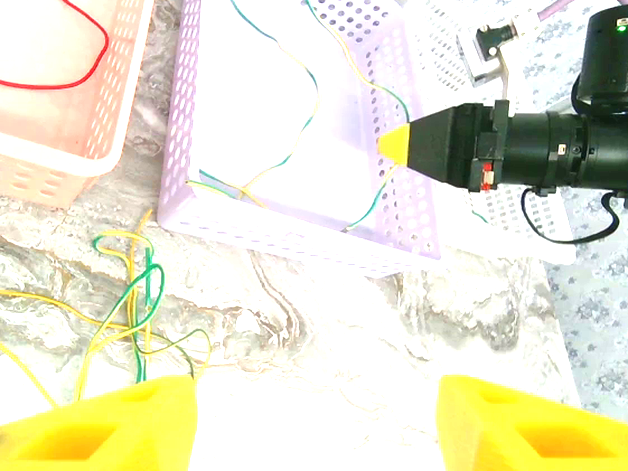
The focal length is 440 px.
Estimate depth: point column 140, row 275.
29.4 centimetres.
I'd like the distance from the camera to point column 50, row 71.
30.7 centimetres.
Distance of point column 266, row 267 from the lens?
37.6 centimetres.
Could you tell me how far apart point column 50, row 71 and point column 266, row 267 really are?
21.7 centimetres.
